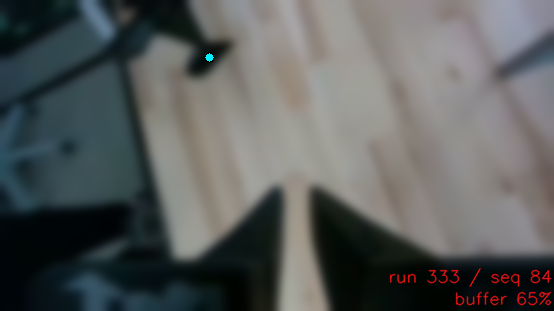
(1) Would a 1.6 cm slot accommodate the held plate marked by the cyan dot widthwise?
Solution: no
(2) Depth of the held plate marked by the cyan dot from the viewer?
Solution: about 38.8 cm
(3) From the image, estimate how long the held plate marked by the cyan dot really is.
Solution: about 6.4 cm
